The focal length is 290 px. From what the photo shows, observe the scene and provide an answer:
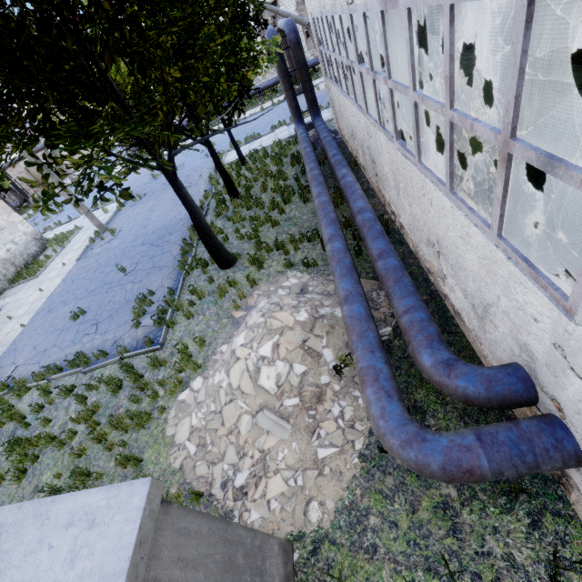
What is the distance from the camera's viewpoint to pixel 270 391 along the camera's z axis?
231 inches

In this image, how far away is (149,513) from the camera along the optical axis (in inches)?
86.8

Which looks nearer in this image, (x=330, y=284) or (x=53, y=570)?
(x=53, y=570)

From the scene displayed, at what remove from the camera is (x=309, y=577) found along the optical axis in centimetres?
420

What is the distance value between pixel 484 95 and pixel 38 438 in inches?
521

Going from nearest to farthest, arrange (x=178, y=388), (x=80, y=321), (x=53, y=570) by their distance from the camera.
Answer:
(x=53, y=570), (x=178, y=388), (x=80, y=321)

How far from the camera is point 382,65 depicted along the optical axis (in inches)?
886

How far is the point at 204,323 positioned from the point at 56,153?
54.7m

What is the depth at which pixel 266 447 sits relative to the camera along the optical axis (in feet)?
18.1

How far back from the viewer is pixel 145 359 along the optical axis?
29.1 ft

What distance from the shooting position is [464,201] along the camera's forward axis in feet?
14.0

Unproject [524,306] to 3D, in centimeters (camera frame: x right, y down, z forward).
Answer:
(275, 19, 343)

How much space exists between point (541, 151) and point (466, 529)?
15.4 feet

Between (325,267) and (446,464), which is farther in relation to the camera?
(325,267)

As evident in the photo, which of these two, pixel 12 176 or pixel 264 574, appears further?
pixel 12 176

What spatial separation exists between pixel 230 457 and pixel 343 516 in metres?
2.38

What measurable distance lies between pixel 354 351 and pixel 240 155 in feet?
54.1

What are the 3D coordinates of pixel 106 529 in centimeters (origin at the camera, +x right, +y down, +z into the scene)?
(-136, 177, 215)

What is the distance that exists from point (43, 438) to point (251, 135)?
21.2 meters

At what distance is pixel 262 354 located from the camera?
622cm

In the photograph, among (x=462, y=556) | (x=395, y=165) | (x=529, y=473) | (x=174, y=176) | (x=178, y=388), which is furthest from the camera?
(x=174, y=176)

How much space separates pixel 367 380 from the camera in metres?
4.57

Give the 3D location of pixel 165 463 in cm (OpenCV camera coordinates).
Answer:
(-269, 370, 625)
